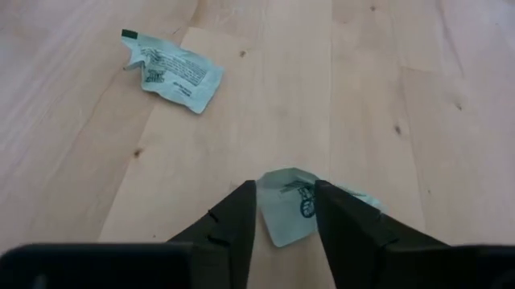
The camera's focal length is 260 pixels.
Query: Please, the length of the packet at x=181, y=75 (millimetres)?
Result: 46 mm.
Query: What's the depth to the packet at x=181, y=75 (millimetres)?
Result: 138 mm or so.
